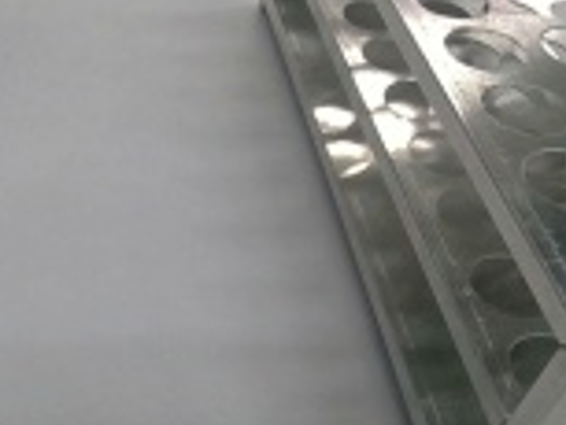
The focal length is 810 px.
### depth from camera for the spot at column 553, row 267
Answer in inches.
5.7 inches

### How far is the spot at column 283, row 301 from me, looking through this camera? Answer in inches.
9.0 inches

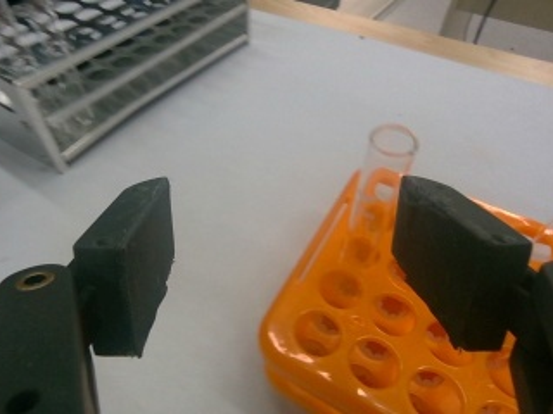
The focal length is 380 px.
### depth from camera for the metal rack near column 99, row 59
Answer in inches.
10.4 inches

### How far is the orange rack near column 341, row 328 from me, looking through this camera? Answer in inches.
5.8 inches

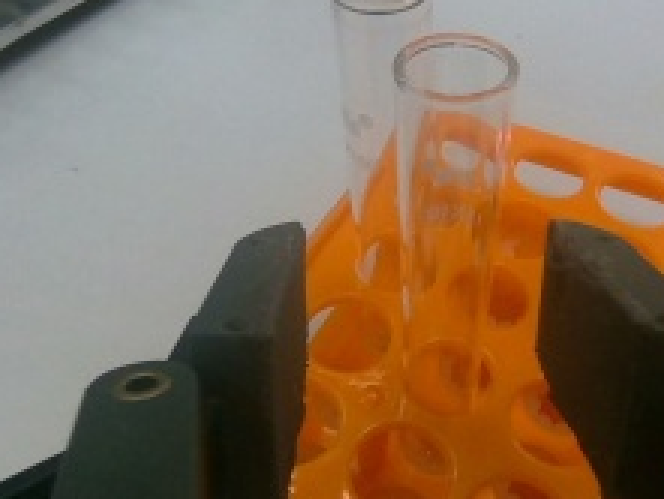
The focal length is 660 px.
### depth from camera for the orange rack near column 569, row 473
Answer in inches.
4.4 inches

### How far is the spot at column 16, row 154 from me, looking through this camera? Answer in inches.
10.0 inches

